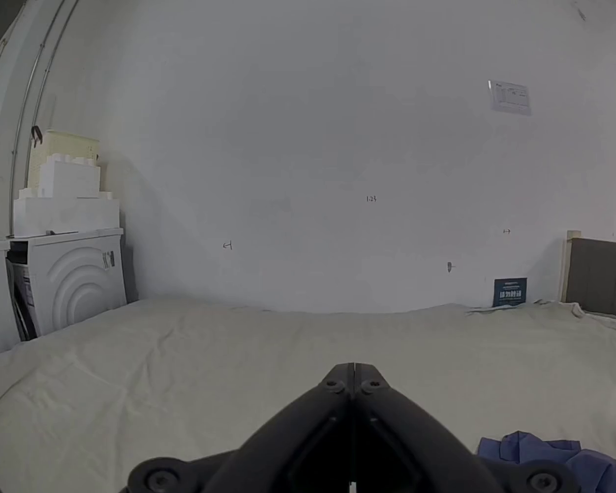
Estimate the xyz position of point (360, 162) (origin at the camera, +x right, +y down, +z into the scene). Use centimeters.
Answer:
(21.1, -34.9, 109.9)

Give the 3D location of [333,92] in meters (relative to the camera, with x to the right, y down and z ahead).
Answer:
(0.090, -0.671, 1.092)

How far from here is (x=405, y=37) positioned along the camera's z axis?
994 millimetres

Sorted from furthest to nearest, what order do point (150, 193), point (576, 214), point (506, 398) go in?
point (150, 193) > point (576, 214) > point (506, 398)

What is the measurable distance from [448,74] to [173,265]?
1592 millimetres

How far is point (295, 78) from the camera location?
1118 mm

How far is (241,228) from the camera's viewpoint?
1.231 metres

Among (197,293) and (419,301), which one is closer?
(419,301)

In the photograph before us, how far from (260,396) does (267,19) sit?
157.1 cm

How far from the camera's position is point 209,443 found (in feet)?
1.264

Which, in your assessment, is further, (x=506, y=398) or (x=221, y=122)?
(x=221, y=122)

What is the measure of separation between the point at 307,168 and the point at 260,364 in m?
0.797

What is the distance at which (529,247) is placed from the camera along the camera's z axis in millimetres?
973

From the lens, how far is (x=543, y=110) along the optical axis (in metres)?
0.885

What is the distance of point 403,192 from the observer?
1.076 metres

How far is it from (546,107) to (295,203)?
1.296 meters

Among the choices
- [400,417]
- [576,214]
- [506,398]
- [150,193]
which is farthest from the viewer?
[150,193]

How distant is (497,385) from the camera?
18.27 inches

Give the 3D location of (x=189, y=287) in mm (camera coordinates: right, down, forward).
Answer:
(-597, 201, 1318)

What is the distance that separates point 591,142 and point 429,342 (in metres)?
1.340

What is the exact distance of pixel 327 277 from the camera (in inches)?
46.02

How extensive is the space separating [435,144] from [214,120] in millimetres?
1012

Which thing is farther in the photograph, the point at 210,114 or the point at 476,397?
the point at 210,114
